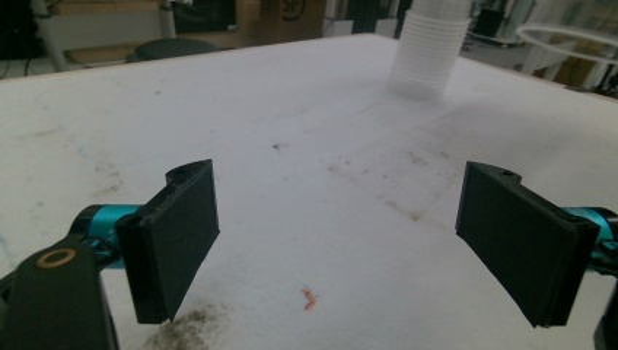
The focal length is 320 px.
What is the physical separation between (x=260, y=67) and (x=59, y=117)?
0.769 feet

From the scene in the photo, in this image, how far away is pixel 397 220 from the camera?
199 mm

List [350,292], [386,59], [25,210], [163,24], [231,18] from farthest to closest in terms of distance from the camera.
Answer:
[231,18]
[163,24]
[386,59]
[25,210]
[350,292]

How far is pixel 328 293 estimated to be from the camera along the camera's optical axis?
0.151 metres

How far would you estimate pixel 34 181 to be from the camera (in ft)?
0.637

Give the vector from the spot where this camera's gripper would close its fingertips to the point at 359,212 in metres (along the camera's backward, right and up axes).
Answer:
(-0.088, 0.022, -0.016)

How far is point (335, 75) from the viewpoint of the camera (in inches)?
17.00

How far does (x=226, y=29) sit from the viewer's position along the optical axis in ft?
8.051

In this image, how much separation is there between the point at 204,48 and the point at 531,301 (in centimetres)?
123.0

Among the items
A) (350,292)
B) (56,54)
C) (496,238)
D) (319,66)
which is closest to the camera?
(496,238)

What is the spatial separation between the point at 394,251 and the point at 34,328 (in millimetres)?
160

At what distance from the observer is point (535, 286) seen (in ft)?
0.233

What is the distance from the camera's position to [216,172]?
0.726 feet

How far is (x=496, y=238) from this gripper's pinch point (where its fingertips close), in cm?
5.1

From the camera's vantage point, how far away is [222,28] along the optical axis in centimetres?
242.8

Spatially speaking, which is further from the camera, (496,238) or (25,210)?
(25,210)

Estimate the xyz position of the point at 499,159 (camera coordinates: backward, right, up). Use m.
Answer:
(-0.281, 0.170, 0.014)

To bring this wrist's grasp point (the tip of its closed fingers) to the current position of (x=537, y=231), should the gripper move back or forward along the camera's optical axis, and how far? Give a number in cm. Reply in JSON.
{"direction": "back", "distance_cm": 4.2}

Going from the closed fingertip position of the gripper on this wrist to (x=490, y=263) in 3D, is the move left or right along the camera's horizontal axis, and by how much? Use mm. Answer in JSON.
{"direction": "right", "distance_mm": 41}

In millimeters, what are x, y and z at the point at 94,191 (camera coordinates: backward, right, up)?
(-192, -131, -10)

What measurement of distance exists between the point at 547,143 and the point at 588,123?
12.3 cm

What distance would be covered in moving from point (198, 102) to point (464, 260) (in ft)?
0.876

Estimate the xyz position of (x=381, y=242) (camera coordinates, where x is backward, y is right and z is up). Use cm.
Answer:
(-18.2, 4.1, -3.9)

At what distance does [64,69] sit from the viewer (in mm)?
1439

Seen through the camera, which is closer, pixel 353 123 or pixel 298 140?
pixel 298 140

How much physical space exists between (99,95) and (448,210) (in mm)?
325

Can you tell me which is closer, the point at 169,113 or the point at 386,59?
the point at 169,113
